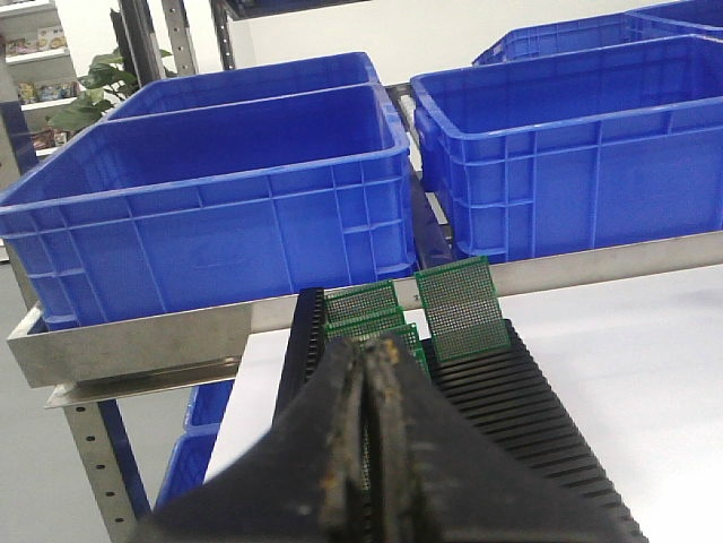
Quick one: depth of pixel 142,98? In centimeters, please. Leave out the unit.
101.1
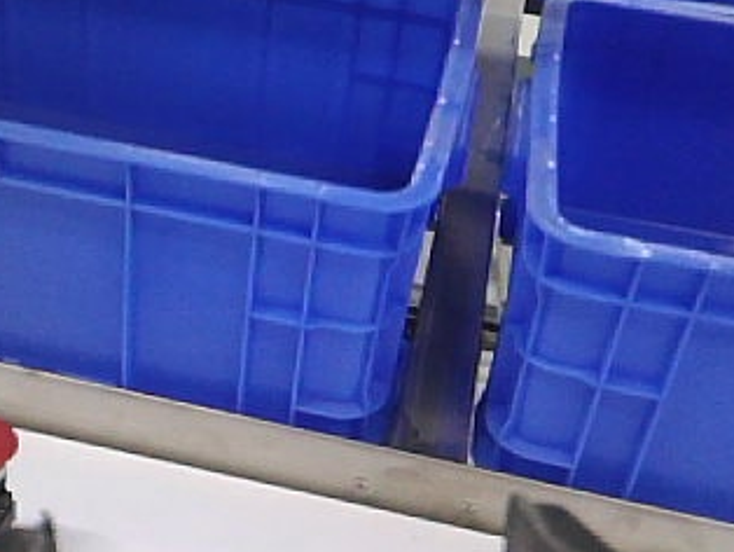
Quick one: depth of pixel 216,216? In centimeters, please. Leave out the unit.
54.2
